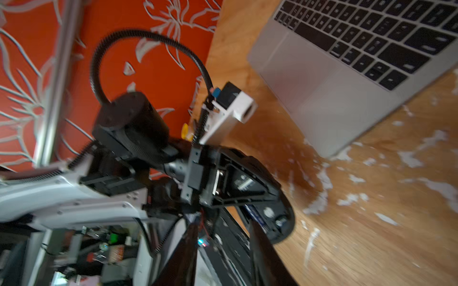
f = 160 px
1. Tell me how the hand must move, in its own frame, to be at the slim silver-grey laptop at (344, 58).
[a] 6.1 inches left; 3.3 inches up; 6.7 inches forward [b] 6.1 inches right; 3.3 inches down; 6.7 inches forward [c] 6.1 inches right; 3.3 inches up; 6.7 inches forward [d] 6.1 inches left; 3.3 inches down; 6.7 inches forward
c
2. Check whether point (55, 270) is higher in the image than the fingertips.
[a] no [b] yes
a
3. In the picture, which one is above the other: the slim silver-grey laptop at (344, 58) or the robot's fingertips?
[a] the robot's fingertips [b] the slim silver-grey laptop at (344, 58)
b
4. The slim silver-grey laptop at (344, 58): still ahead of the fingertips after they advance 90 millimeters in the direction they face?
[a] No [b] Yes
b
